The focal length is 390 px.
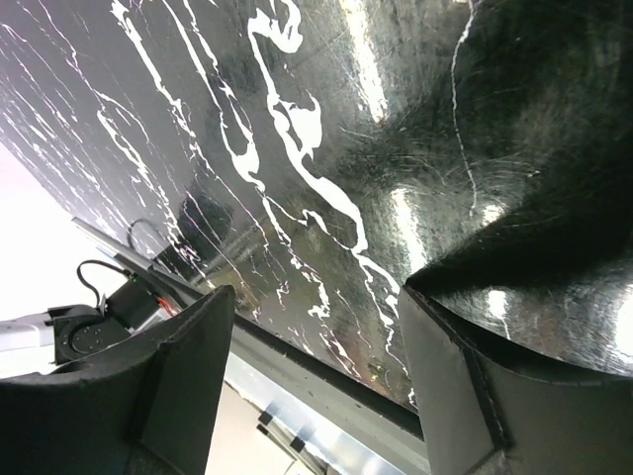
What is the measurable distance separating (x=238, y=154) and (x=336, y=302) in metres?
0.088

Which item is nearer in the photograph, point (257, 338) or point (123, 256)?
point (257, 338)

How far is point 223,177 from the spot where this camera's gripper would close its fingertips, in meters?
0.075

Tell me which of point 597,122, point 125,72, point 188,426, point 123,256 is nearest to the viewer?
point 597,122

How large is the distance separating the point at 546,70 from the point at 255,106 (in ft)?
0.291

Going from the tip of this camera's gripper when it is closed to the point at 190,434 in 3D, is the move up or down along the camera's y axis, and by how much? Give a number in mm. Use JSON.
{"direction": "down", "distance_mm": 30}

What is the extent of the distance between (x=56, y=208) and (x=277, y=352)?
0.605 meters

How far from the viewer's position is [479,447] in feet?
0.246

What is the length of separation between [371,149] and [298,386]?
1.142 ft

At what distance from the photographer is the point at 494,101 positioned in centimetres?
7.8

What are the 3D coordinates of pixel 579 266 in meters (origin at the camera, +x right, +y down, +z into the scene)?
(0.062, 0.006, 0.091)

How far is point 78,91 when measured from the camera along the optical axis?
0.751 feet

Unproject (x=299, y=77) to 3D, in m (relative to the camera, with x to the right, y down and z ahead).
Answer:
(-0.006, -0.046, 0.108)

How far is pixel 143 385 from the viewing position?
2.86 inches

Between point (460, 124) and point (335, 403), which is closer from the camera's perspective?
point (460, 124)

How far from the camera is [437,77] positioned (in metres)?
0.082

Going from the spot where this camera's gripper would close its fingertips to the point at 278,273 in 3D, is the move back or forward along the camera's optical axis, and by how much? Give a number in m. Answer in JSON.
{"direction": "forward", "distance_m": 0.076}

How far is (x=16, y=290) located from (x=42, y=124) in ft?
1.702

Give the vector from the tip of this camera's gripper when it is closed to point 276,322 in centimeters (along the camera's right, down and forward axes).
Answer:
(-3.3, 4.3, 15.3)

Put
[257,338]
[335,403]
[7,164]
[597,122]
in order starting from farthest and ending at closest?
1. [7,164]
2. [257,338]
3. [335,403]
4. [597,122]

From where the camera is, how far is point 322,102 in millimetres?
108

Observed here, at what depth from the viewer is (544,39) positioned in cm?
6.5

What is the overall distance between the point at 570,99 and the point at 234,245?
0.198 metres

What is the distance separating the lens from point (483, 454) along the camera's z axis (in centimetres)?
7.3

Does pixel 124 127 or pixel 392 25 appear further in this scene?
pixel 124 127

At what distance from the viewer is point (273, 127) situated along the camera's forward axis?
131 mm

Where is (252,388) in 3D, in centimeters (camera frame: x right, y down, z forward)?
(-12.4, 26.8, 70.6)
